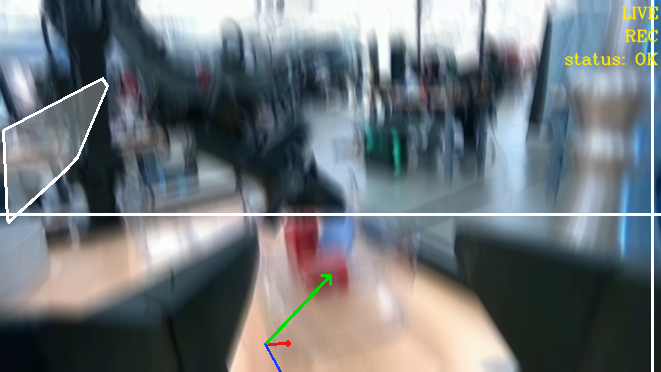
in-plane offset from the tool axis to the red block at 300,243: left: 2 in and down: 7 in
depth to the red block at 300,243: 18 in
